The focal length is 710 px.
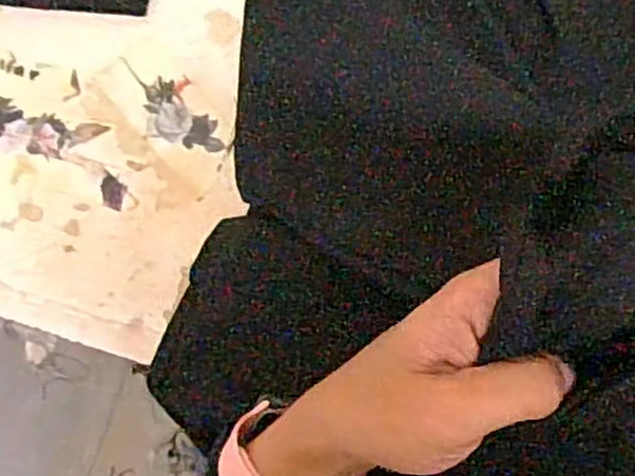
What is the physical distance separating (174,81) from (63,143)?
0.077 meters

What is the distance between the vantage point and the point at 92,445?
0.469 meters

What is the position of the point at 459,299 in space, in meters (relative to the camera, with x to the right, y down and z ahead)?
(0.046, 0.020, 0.221)

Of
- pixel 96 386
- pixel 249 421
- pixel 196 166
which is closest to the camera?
pixel 249 421

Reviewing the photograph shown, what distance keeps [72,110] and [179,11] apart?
90 millimetres

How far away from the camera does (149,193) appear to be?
1.436 ft

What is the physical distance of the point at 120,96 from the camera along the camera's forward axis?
1.483 feet

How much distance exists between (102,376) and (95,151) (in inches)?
5.77

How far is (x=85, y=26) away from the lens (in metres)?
0.464

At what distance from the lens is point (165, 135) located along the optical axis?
440 millimetres

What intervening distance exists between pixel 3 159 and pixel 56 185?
38 mm

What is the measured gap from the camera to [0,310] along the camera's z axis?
0.441 meters

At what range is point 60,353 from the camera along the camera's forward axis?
0.468 meters

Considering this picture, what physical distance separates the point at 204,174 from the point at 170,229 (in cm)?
3.8

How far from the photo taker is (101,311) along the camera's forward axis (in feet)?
1.404

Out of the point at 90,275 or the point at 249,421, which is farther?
the point at 90,275

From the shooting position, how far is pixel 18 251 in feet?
1.464

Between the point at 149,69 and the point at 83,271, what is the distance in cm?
12.9

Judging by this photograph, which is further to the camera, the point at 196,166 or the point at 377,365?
the point at 196,166

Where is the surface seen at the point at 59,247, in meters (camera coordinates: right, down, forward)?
(-0.152, 0.006, 0.442)

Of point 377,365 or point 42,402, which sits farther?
point 42,402

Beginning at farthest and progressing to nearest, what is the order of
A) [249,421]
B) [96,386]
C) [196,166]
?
[96,386], [196,166], [249,421]

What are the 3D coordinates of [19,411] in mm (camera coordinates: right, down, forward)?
(-180, 107, 451)
